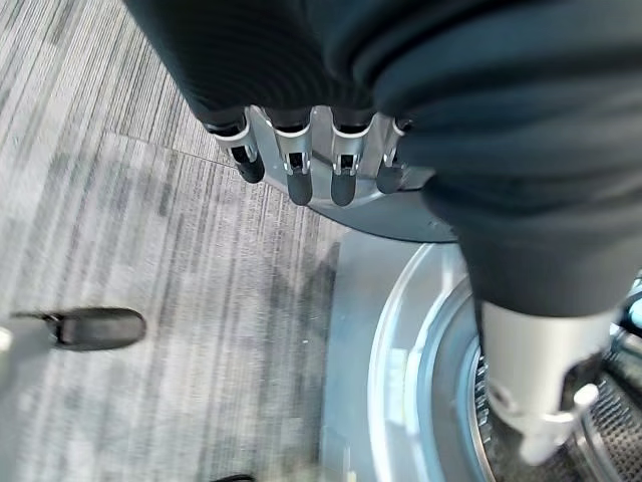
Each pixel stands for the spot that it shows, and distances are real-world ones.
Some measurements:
The direct distance between the point at (378, 118) and the point at (80, 263) works out to 519 mm.
The estimated depth of the point at (218, 223) from the camera is 568 mm.
The estimated depth of the point at (378, 118) from the camera is 186 mm.
The point at (80, 263) has a depth from the camera of 488 mm.
Measured from the camera, the point at (92, 152) is 514 mm away.
The point at (69, 205) lies at roughly 493 mm from the camera.
In this photo, of the point at (415, 423) and the point at (140, 129), the one closer to the camera is the point at (415, 423).
